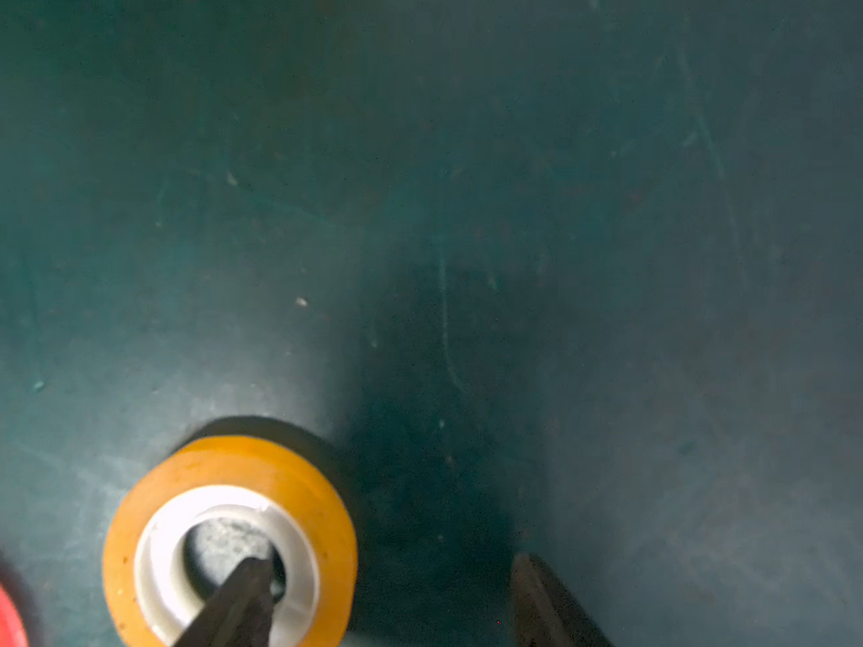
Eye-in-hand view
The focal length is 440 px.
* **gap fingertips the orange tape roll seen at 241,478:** 0.037 meters.
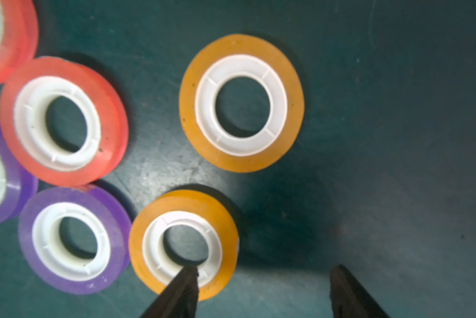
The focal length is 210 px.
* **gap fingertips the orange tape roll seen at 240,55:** 0.094 meters.
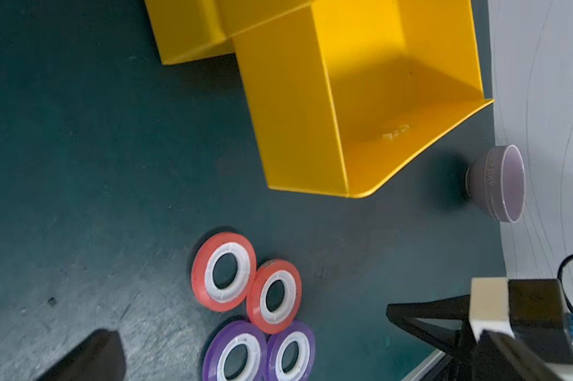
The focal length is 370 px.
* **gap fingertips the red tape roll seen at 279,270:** 0.209 meters.
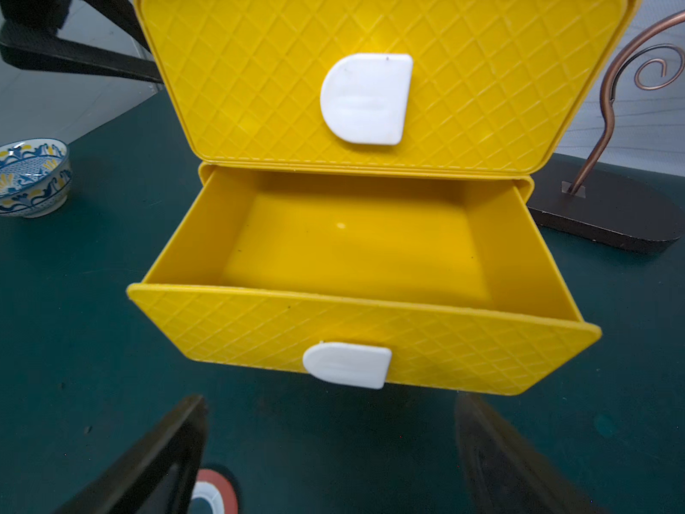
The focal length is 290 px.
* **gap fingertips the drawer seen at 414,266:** 0.132 meters.
